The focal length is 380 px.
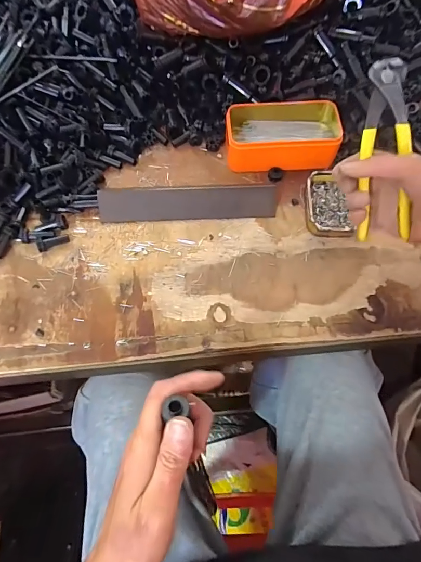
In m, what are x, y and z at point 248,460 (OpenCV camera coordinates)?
(0.099, 0.472, 1.004)

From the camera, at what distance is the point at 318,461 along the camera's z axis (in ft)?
1.417

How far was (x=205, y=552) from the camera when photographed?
428 mm

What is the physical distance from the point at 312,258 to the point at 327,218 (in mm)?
57

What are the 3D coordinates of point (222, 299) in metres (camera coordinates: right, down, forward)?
(0.014, 0.021, 0.432)

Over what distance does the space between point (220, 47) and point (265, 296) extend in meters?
0.358

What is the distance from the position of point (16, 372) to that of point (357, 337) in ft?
1.202

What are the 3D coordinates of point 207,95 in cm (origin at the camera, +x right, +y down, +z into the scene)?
(-0.5, -25.3, 51.9)

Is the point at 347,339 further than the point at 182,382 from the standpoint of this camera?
Yes

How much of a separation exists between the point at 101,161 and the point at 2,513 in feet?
3.166

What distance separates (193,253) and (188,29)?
309mm

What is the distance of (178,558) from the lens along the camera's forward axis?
40.5 cm

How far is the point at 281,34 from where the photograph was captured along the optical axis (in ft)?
1.748

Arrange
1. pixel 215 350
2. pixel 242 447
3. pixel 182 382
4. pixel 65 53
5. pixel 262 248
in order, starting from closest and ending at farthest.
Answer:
pixel 182 382 < pixel 215 350 < pixel 262 248 < pixel 65 53 < pixel 242 447

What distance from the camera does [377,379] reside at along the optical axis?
53.4 centimetres

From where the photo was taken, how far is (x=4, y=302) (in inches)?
17.06

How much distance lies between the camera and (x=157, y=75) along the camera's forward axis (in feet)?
1.730

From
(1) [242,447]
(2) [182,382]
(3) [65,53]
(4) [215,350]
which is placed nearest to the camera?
(2) [182,382]

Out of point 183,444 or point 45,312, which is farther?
point 45,312

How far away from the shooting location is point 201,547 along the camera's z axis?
42.6cm

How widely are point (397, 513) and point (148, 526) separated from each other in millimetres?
328

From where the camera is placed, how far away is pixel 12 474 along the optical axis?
1.005 meters

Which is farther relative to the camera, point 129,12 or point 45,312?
point 129,12
